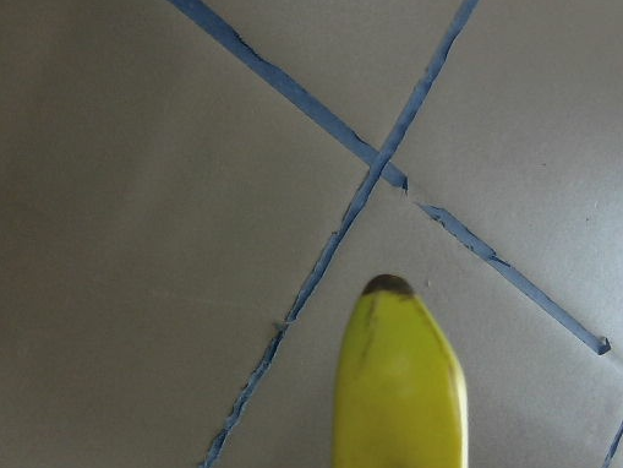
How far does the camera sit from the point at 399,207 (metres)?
0.346 m
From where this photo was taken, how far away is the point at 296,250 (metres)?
0.315 m
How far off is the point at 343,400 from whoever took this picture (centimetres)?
25.4 cm
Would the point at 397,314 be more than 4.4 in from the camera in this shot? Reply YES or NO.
YES
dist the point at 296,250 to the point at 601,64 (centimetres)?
28.4 cm
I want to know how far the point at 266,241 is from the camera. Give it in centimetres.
30.4 cm
